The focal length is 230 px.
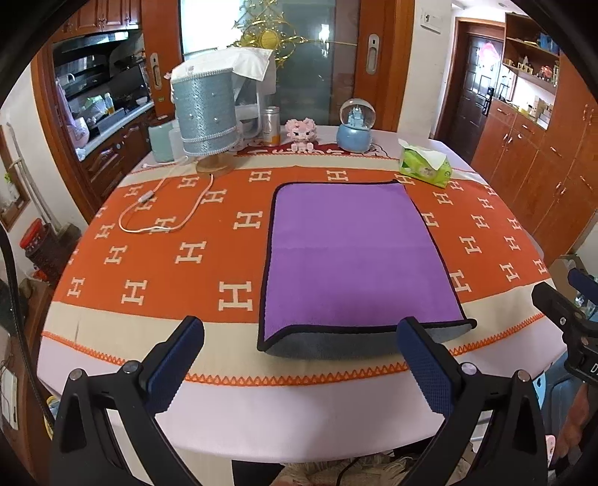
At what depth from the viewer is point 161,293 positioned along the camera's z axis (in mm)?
295

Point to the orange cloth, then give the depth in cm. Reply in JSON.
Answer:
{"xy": [179, 262], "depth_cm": 33.4}

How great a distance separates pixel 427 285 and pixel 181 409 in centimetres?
37.4

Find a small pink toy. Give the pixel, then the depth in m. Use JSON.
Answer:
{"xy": [301, 131], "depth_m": 0.547}

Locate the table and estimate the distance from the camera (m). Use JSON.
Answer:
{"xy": [292, 415], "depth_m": 0.204}

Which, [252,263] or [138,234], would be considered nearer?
[252,263]

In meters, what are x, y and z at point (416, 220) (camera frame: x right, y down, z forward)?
(0.228, -0.063, 0.397)

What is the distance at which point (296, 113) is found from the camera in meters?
0.77

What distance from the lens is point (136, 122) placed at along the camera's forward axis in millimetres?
1294

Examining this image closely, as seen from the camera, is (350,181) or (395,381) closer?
(395,381)

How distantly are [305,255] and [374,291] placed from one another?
0.11 metres

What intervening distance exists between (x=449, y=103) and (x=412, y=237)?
3.34 meters

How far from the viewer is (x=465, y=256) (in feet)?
1.14

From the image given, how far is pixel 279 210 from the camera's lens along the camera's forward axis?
40.5 centimetres

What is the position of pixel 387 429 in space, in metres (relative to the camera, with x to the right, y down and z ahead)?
(0.101, 0.198, 0.188)

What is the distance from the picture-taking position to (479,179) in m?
0.56

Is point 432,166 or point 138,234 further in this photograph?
point 432,166

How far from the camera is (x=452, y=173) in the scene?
556 mm

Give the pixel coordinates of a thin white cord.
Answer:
(153, 228)

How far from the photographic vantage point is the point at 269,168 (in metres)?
0.52

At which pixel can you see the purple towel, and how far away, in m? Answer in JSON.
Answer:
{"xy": [351, 254], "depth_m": 0.343}

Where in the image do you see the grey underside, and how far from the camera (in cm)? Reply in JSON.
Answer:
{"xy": [336, 346], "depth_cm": 23.8}

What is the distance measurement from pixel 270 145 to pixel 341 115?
0.712ft
